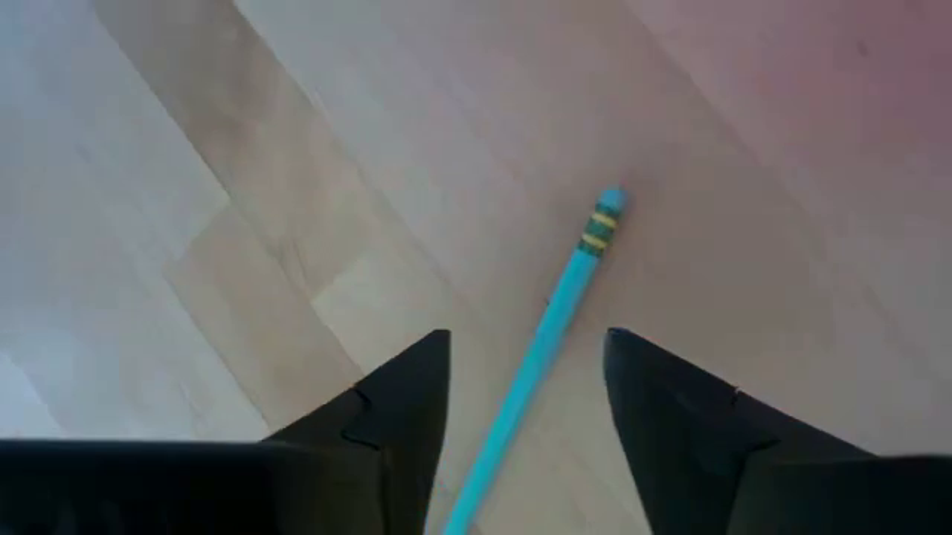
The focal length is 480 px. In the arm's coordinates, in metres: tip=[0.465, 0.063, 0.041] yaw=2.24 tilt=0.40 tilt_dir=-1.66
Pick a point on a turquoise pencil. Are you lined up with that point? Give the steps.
Turquoise pencil: pixel (543, 335)
Spot straight below the gripper: (553, 324)
Error right in the image ≈ -0.003 m
Error up in the image ≈ -0.004 m
Image right, in the arm's axes = (cos(yaw), sin(yaw)) = (cos(2.24), sin(2.24)) = (-0.620, 0.784)
Image up, in the arm's axes = (-sin(yaw), cos(yaw)) = (-0.784, -0.620)
Move = error right × image right + error up × image up = -0.003 × (-0.620, 0.784) + (-0.004) × (-0.784, -0.620) = (0.005, 0.000) m
Goal = tip + move = (0.465, 0.063) + (0.005, 0.000) = (0.470, 0.063) m
Distance to move = √(0.005² + 0.000²) = 0.005 m
Lined up (within 0.02 m)? 0.005 < 0.02, so yes
